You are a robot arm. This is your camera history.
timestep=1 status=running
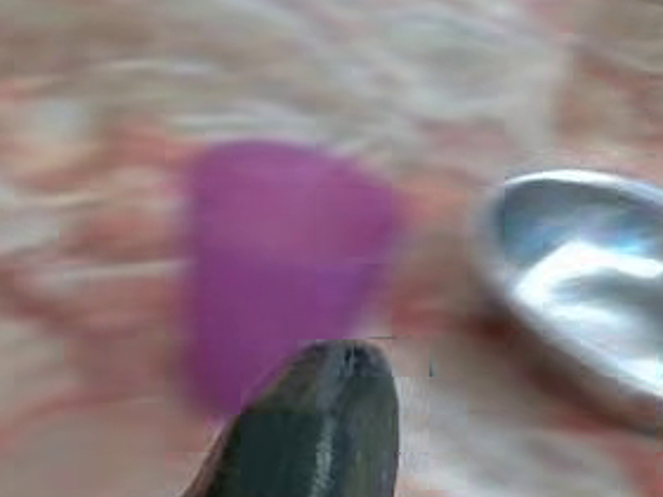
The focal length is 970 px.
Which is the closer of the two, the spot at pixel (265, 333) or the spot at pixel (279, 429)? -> the spot at pixel (279, 429)
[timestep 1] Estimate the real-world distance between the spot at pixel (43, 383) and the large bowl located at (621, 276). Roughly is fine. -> about 27cm
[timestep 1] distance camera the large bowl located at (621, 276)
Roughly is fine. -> about 46cm
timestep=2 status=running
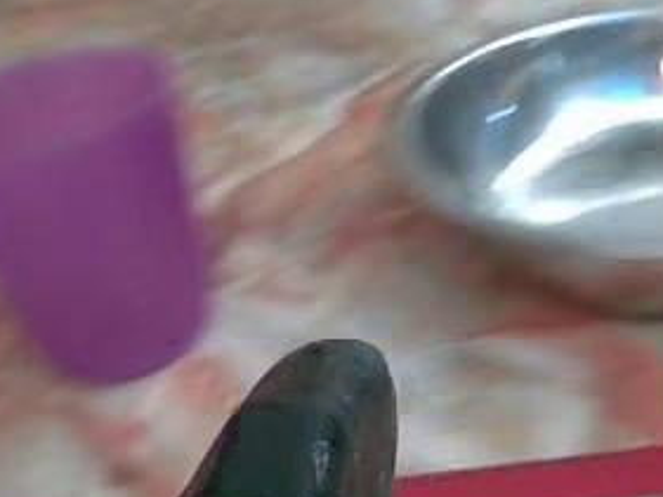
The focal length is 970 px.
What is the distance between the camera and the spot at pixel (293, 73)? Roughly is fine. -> about 49cm
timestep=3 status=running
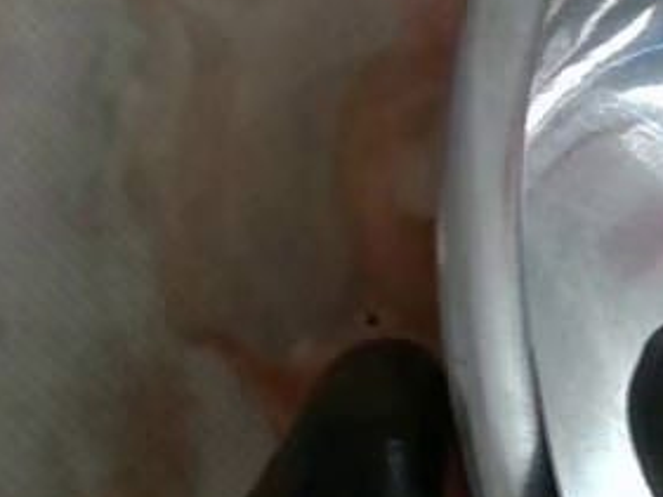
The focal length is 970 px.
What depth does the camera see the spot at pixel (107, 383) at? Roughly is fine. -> about 11cm
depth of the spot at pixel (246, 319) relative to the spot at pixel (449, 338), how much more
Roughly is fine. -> about 4cm
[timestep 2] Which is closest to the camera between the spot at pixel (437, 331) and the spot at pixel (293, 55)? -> the spot at pixel (437, 331)
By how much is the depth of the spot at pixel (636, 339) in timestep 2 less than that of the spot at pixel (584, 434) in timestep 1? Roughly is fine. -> 12cm
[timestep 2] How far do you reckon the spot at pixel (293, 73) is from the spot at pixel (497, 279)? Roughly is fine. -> about 23cm
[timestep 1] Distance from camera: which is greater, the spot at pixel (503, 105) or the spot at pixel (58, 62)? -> the spot at pixel (503, 105)
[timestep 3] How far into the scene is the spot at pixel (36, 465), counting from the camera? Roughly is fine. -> about 10cm
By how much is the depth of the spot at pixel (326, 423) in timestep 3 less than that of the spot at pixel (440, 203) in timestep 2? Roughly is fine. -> 19cm
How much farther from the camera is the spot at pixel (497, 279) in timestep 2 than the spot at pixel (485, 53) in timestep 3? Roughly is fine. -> 20cm
